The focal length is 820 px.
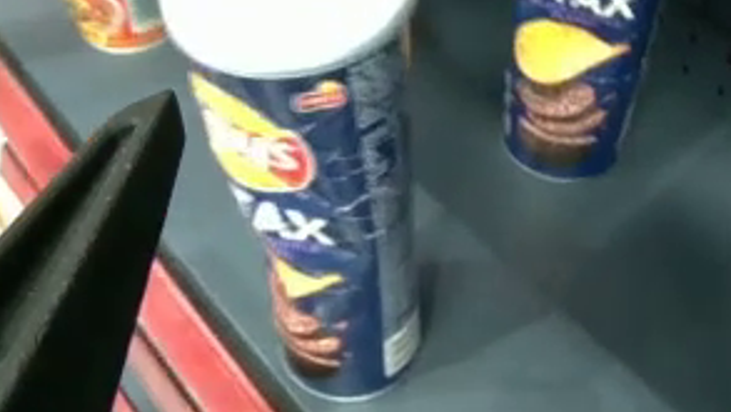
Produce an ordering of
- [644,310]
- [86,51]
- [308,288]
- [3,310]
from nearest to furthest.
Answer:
[3,310] < [308,288] < [644,310] < [86,51]

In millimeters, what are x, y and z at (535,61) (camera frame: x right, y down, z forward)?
(79, -67, 370)

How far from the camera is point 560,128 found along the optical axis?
0.395m

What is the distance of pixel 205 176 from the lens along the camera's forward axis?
0.448 m

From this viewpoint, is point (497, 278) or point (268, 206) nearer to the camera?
point (268, 206)

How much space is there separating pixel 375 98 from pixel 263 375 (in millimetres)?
204

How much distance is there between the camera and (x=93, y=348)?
9.3cm

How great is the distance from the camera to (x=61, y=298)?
85 millimetres

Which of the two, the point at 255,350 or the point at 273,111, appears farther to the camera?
the point at 255,350

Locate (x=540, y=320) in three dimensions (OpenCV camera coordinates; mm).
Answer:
(81, 53, 376)

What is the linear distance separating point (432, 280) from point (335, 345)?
0.269 feet

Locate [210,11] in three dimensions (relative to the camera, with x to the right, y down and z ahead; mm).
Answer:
(-40, -51, 217)

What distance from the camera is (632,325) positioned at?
370mm

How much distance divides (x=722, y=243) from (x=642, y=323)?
2.49 inches

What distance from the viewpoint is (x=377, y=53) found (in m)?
0.213

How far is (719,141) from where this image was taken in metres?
0.427

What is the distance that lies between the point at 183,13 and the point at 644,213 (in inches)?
10.69

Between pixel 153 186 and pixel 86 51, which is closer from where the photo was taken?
pixel 153 186

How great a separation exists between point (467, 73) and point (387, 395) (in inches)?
7.74

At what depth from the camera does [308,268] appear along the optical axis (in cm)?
28.8

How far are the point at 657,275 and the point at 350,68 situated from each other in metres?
0.235

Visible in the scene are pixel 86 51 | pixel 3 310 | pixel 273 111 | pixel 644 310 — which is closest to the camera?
pixel 3 310

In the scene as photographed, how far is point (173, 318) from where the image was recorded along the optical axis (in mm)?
424
